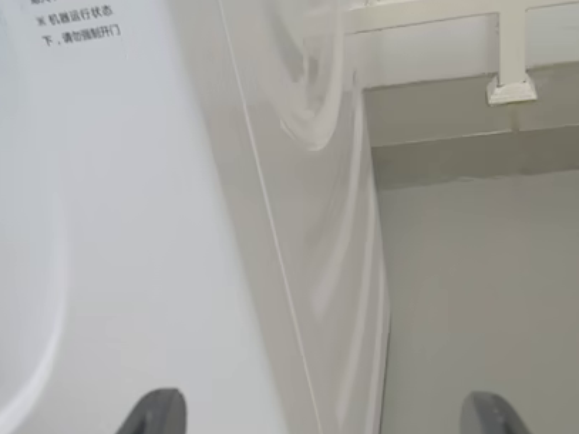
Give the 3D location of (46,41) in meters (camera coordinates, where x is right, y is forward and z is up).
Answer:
(-0.086, 0.261, 0.060)

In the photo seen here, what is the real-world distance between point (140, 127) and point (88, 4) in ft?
0.14

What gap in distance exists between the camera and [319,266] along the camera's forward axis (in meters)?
0.45

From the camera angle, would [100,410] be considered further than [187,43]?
Yes

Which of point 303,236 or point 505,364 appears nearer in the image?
point 303,236

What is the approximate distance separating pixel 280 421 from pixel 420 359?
0.46 meters

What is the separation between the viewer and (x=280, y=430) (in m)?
0.34

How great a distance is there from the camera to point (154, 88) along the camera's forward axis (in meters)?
0.26

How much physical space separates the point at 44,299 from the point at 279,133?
142mm

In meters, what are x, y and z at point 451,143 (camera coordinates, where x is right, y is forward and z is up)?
(0.243, 1.084, 0.108)

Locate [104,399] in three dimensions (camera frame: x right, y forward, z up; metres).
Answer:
(-0.095, 0.345, -0.092)

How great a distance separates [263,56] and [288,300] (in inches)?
4.68

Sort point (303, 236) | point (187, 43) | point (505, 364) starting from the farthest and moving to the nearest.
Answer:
point (505, 364)
point (303, 236)
point (187, 43)

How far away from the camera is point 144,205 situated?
0.29 metres

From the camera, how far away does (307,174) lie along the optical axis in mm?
432

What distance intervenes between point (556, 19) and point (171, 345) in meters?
1.06

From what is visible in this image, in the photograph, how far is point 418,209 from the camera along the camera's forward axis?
106.4cm

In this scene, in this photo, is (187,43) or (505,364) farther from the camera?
(505,364)

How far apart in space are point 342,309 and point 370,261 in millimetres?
195

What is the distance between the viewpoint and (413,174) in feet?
3.66

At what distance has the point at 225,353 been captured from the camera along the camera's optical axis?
31.7cm

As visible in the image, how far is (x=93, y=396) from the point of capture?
0.35 m

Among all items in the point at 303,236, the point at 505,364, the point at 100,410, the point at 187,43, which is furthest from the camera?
the point at 505,364
